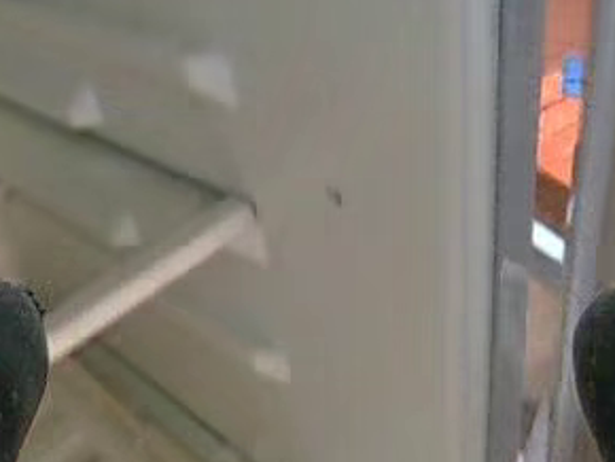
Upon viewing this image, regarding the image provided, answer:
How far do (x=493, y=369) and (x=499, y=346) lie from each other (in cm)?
1.1

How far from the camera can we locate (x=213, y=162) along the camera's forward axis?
0.947ft

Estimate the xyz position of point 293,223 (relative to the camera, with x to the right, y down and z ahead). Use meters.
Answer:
(-0.005, -0.002, 0.278)

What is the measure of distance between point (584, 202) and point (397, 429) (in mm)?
132

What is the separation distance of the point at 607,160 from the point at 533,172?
1.8cm

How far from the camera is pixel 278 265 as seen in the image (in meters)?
0.298

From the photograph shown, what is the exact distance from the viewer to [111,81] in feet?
0.994

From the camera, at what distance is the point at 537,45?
192 millimetres

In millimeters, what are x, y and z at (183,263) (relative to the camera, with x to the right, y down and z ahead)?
(-43, 11, 295)

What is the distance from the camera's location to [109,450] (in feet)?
1.465

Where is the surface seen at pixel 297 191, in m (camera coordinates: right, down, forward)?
(-0.003, -0.012, 0.267)

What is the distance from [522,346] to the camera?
0.246m

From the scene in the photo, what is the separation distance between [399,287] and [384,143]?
2.04 inches

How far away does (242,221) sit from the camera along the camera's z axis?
0.294 meters

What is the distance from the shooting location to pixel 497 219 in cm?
22.5

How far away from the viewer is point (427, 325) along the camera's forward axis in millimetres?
265
